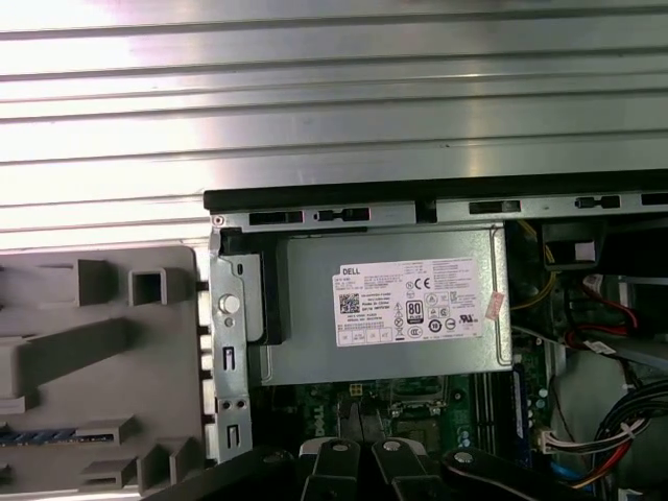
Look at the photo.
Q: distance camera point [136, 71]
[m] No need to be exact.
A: 0.38 m
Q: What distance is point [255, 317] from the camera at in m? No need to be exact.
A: 0.20 m
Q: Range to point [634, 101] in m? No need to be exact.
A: 0.39 m
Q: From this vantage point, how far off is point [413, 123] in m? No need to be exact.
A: 0.38 m
